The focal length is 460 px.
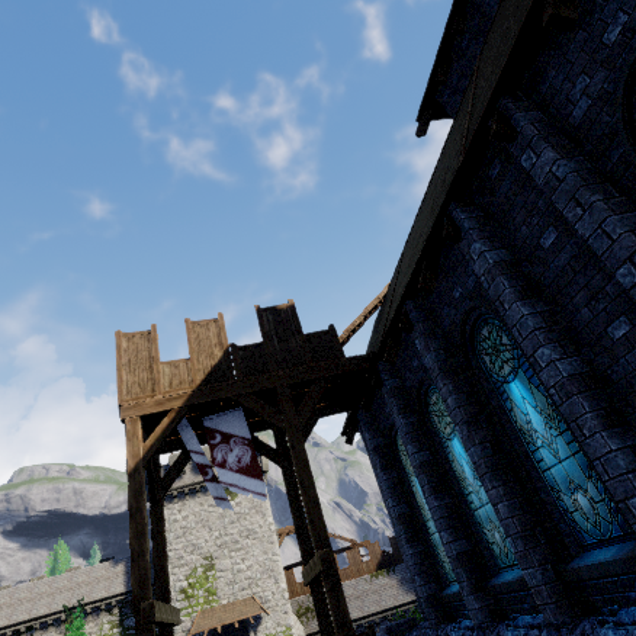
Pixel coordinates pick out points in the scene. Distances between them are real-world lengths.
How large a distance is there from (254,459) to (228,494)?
34254 mm

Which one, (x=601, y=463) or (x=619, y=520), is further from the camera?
(x=619, y=520)

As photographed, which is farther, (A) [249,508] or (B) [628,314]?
(A) [249,508]

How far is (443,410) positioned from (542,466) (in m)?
3.04

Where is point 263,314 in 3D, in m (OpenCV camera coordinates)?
(-1.64, -0.18, 13.61)

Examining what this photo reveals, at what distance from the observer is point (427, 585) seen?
13.2 metres

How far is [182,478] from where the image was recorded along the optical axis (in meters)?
43.0

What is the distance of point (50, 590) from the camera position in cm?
4009

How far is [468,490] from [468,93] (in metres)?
8.42

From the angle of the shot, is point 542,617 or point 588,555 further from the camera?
point 542,617

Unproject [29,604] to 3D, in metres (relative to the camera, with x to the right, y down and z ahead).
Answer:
(-23.69, 23.12, 39.41)

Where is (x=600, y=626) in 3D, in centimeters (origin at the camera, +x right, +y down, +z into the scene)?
(385, 418, 713)

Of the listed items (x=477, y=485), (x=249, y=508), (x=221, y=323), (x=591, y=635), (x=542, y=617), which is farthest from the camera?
(x=249, y=508)

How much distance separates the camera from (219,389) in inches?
480

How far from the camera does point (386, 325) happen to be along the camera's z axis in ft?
40.6

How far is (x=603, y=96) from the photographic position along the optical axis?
209 inches

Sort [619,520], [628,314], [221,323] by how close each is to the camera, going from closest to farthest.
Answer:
[628,314] < [619,520] < [221,323]

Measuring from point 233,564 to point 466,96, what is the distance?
1617 inches

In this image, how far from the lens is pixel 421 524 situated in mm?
13376

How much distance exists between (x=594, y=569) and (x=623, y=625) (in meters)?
0.62

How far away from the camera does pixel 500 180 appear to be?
730 centimetres

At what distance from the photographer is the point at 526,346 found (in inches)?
273

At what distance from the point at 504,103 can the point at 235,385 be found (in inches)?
354
